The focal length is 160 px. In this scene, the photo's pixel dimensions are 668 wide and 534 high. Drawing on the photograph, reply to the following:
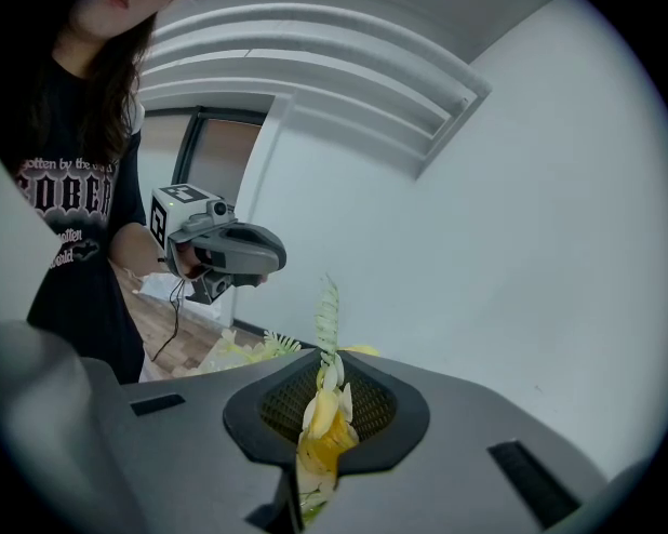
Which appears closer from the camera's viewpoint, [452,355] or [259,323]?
[452,355]

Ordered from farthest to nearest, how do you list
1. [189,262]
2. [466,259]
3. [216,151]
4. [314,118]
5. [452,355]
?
[216,151] > [314,118] > [466,259] > [452,355] > [189,262]

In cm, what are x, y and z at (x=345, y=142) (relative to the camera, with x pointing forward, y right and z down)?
(87.6, 7.2, -78.2)

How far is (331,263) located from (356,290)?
26.5cm

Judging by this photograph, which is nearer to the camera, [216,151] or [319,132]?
[319,132]

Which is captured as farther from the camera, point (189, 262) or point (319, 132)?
point (319, 132)

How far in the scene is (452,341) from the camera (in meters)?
0.351

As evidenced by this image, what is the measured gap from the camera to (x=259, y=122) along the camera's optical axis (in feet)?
3.391

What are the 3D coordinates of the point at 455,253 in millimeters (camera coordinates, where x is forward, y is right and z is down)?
(448, 385, -43)

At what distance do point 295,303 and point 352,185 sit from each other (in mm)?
915

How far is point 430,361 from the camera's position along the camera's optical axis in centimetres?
38.7

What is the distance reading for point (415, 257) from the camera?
0.661m

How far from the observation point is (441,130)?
0.673m

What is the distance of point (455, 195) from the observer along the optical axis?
1.663 feet

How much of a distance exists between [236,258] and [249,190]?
102.1cm

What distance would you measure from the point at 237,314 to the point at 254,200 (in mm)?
902

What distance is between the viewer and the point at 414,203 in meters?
0.814

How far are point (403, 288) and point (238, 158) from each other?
1589 mm

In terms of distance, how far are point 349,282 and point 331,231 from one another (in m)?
0.374

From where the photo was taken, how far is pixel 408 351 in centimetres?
49.4

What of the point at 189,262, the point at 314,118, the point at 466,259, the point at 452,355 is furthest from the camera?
the point at 314,118

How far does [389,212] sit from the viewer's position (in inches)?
39.74

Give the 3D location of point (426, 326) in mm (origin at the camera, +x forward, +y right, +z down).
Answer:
(464, 295, 191)
